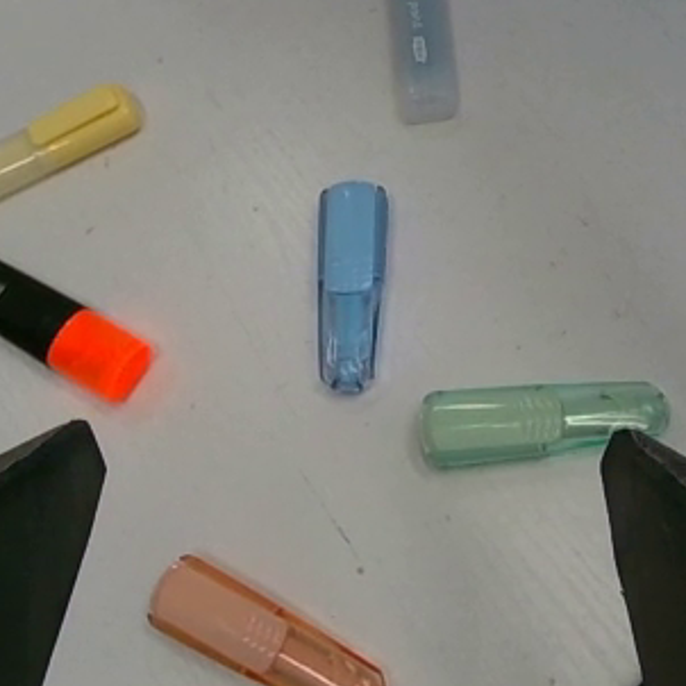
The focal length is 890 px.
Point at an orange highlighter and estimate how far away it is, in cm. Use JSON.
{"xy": [80, 344], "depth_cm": 33.7}
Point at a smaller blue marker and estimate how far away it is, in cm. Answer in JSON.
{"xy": [353, 207], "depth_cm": 34.6}
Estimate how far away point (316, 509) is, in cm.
31.6
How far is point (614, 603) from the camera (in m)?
0.291
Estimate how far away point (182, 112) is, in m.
0.391
